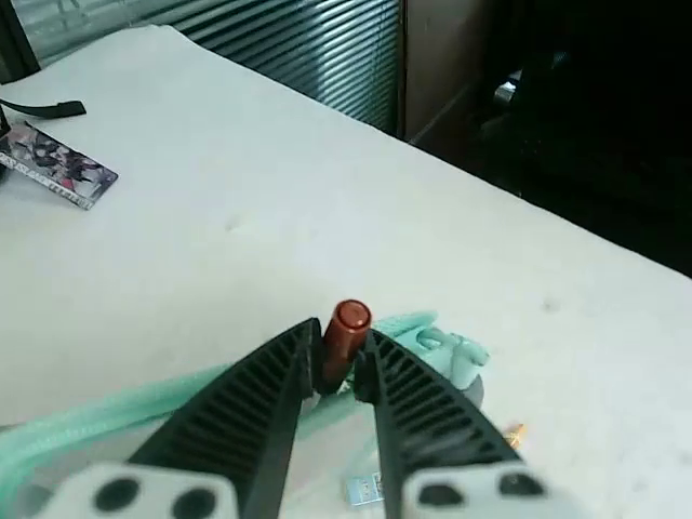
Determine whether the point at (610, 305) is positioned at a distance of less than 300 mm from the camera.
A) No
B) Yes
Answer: A
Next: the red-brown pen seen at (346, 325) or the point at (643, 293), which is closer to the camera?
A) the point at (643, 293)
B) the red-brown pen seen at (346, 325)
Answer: B
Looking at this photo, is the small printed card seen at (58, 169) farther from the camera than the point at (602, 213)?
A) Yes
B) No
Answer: B
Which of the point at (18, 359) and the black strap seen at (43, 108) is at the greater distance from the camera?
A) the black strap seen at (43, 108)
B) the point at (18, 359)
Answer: A
